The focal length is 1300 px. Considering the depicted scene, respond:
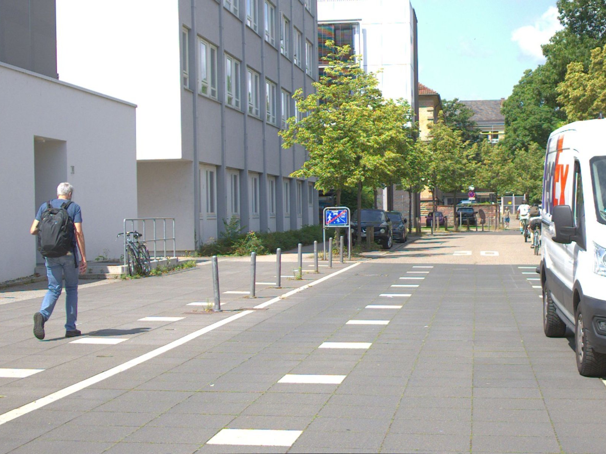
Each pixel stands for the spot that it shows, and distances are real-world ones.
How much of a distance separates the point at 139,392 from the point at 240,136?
38.2 metres

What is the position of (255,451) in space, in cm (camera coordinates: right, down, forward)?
(-30, 138, 804)

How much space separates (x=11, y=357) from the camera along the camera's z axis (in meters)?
12.9

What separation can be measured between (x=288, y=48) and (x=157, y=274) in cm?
3365

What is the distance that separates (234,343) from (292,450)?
255 inches

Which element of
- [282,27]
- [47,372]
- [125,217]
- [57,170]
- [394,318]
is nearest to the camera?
[47,372]

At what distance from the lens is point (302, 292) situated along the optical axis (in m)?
23.5

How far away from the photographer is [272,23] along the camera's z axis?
5622 cm

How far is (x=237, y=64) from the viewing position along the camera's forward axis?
4888 cm

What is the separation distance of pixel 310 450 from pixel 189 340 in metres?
6.83

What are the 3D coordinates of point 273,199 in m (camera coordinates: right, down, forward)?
(-1.29, -1.20, 56.24)

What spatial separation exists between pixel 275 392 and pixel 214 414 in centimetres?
122

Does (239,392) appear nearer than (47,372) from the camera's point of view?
Yes

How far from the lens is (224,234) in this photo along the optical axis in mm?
42125

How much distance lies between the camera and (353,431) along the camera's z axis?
28.9 ft

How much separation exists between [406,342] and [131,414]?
18.8 ft

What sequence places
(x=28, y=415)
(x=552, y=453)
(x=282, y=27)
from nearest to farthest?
(x=552, y=453) < (x=28, y=415) < (x=282, y=27)

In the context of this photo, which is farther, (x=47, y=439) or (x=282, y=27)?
(x=282, y=27)

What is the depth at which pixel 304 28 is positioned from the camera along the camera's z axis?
65406 mm

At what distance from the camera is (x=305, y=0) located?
65.4 m

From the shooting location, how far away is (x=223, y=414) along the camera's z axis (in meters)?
9.41

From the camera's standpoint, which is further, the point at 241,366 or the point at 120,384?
the point at 241,366

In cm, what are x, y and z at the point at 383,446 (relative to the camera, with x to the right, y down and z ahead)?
(51, 140, 829)
